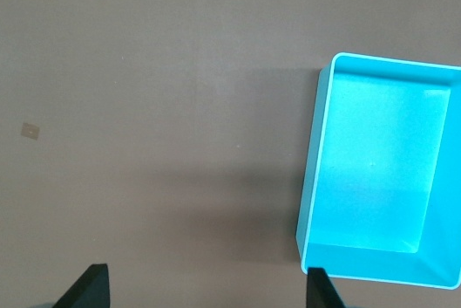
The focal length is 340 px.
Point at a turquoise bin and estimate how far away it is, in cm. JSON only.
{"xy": [402, 135], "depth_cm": 55.5}
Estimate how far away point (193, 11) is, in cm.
53.0
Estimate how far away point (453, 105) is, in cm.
53.5
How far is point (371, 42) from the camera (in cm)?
53.4
